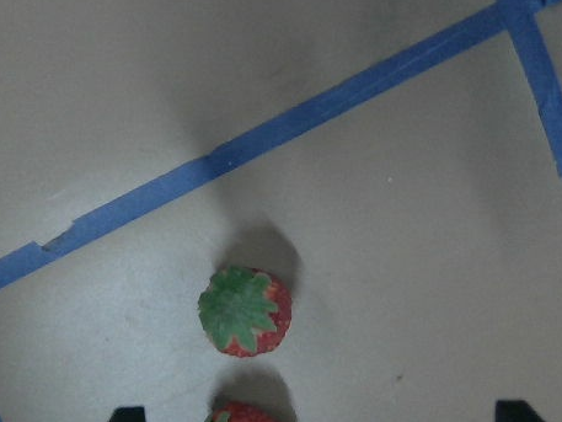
Operator: I'm trying to tell which is farther from the camera, pixel (269, 412) or pixel (3, 19). Format: JSON
Robot: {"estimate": "pixel (269, 412)"}
Operator: Measure pixel (269, 412) to pixel (236, 10), straight line. Give it in inches. No need to be exact. Format: JSON
Robot: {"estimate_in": 6}
Operator: closer to camera: pixel (301, 390) or pixel (236, 10)? Format: JSON
Robot: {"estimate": "pixel (236, 10)"}
Operator: Give me the direct distance from pixel (164, 159) to pixel (301, 390). Give it in inches. No need to be exact. Format: JSON
Robot: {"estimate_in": 4}
Operator: Depth reading at pixel (164, 159) (inches)? No need to be exact. Format: JSON
Robot: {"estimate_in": 8}
Operator: How far away does pixel (314, 87) sit from the point where this was shot (inches)? No need to be exact. Format: JSON
Robot: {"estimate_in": 8}
Operator: How far would I have to move to get from pixel (314, 87) to pixel (3, 19) in a straight line (inches)? No need to be exact. Format: JSON
Robot: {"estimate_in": 4}
